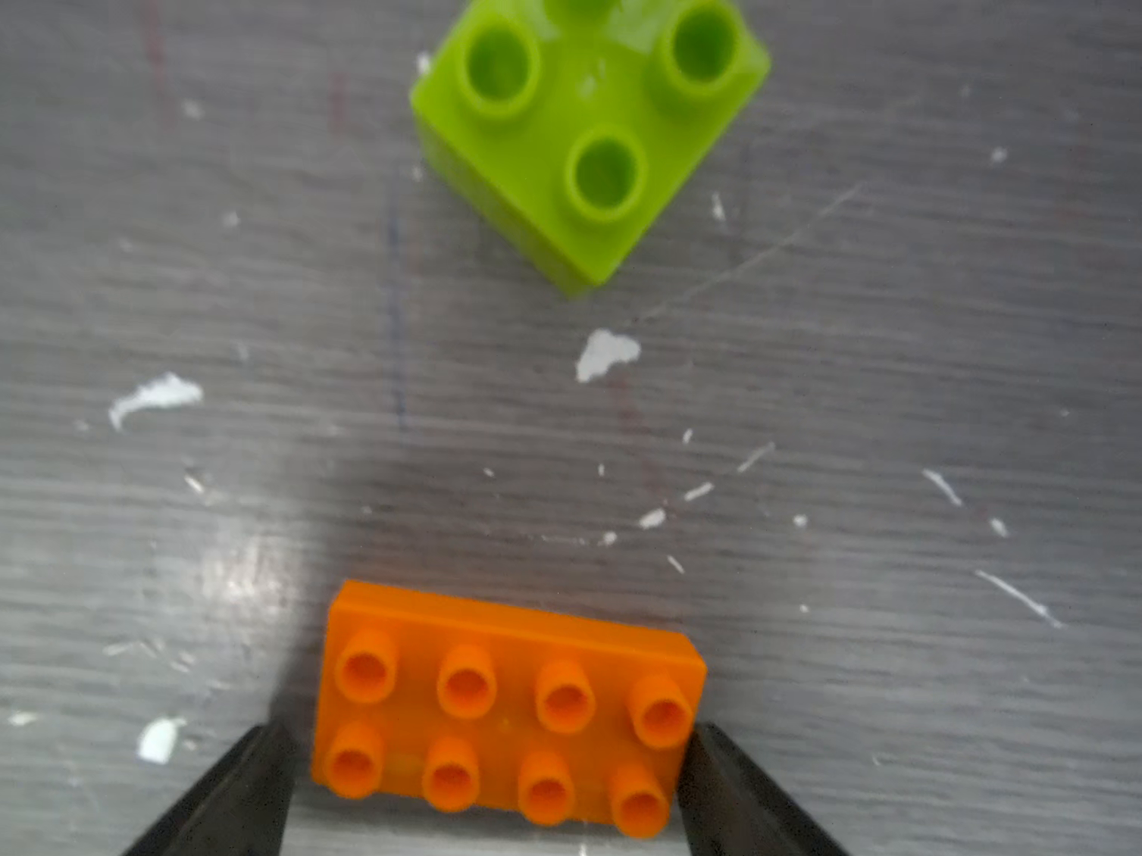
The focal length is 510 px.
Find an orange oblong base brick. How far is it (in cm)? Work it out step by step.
Pixel: (533, 711)
Opposite edges: (320, 684), (685, 743)
Size in the image = sqrt((685 - 320)**2 + (743 - 684)**2) = 370 px
Real size ~ 5.8 cm
Depth = focal length * real size / size in the image = 510 * 5.8 / 370 = 8.0 cm
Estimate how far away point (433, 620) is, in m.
0.08
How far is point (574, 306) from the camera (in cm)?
8.1
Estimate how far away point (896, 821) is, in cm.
9.9
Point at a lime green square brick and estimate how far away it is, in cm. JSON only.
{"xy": [574, 102], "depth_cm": 5.9}
